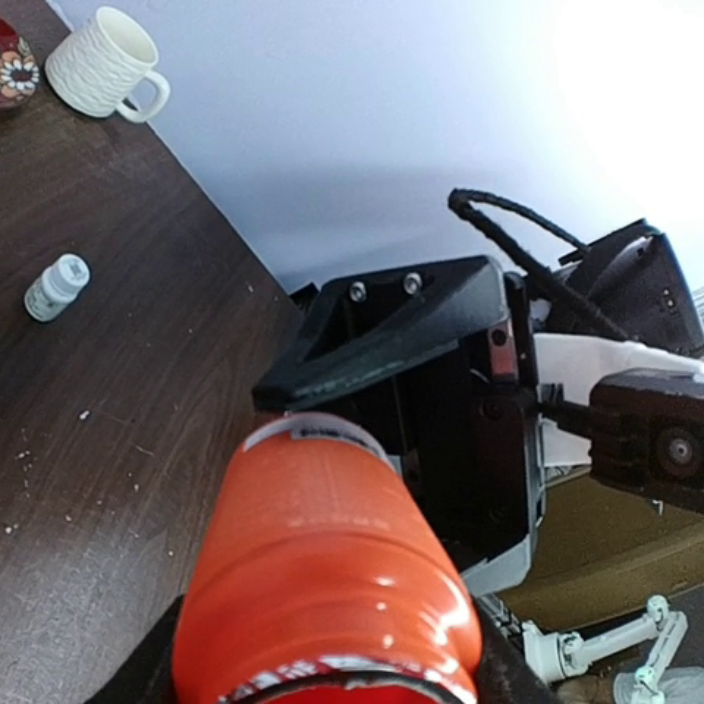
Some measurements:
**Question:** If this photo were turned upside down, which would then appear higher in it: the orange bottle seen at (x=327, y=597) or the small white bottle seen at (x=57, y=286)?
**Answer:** the orange bottle

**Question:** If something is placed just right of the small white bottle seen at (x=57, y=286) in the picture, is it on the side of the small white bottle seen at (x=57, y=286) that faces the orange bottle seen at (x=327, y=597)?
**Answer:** yes

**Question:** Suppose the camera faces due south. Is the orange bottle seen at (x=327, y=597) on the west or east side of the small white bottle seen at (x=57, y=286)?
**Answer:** west

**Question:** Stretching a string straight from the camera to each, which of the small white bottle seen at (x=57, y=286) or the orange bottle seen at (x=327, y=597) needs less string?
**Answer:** the orange bottle

